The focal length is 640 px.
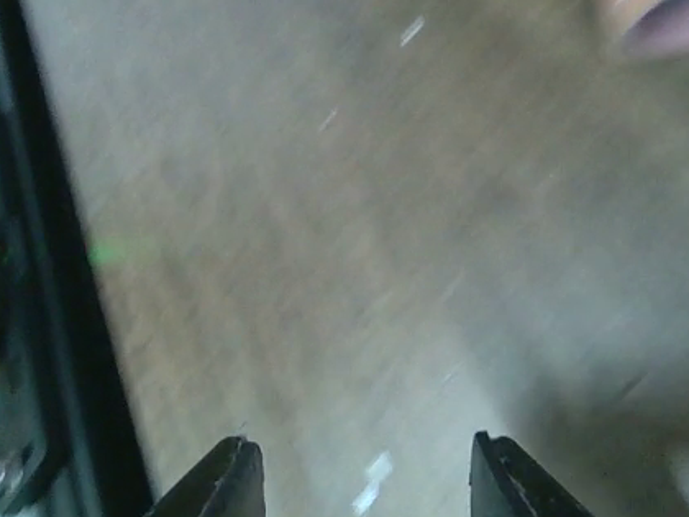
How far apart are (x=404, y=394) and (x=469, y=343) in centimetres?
2.0

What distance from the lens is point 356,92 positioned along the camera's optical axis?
0.146 metres

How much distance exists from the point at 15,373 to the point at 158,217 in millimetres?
115

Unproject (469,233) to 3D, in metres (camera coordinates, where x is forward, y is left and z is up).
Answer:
(0.122, -0.024, 0.005)

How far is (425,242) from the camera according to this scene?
0.130 metres

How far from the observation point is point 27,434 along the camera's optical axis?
25.8 centimetres

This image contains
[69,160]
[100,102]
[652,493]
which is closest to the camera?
[652,493]

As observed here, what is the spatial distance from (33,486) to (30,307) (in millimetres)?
72

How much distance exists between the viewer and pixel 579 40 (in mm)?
107

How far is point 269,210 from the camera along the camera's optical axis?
16.8 centimetres

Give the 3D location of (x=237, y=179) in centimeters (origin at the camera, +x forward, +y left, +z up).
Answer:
(17.9, 3.0, 2.2)

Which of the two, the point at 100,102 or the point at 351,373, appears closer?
the point at 351,373

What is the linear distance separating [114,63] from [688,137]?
21.1cm

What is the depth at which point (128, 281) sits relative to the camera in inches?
8.83

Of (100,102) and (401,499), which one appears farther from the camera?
(100,102)

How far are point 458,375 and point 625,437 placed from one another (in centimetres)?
3.3

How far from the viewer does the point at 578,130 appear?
0.107 metres

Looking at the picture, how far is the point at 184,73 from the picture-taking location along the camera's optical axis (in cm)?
20.4

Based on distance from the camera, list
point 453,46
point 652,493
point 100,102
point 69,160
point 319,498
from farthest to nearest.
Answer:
point 69,160 > point 100,102 > point 319,498 > point 453,46 > point 652,493

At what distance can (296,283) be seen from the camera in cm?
15.9

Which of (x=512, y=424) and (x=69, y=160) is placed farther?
(x=69, y=160)

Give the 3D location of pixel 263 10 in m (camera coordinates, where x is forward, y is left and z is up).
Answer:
(0.174, 0.022, 0.068)

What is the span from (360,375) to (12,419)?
0.196 metres
